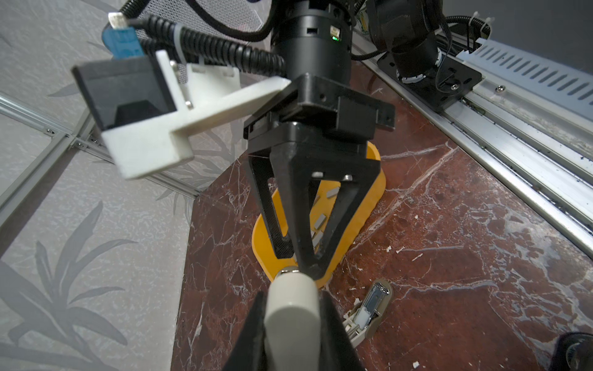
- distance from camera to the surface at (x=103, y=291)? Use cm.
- 49.8cm
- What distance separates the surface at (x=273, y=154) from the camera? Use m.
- 0.115m
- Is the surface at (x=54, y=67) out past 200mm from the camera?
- yes
